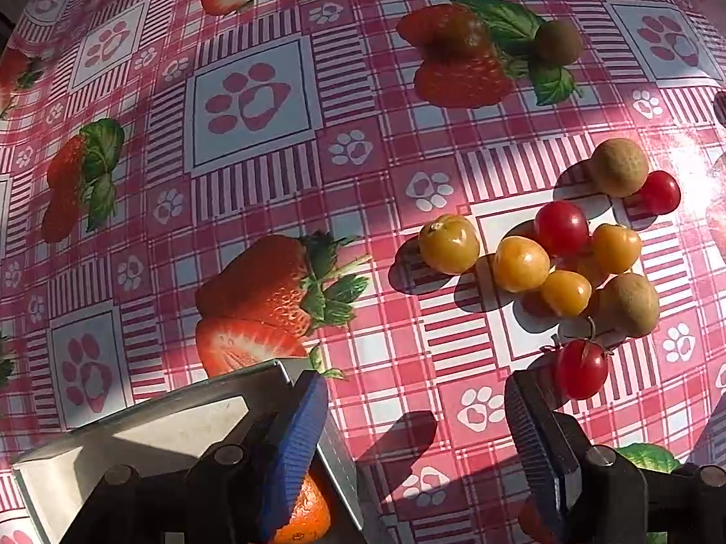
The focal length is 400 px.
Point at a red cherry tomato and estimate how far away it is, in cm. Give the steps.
Position in the image: (560, 230)
Opposite edges: (556, 200), (566, 255)
Size in the image = sqrt((566 - 556)^2 + (255 - 200)^2) = 56 px
True size: about 2.2 cm
Distance from the camera = focal length * true size / size in the image = 400 * 2.2 / 56 = 15.7 cm
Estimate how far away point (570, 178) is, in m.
0.167
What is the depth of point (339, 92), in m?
0.177
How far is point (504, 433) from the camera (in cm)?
15.1
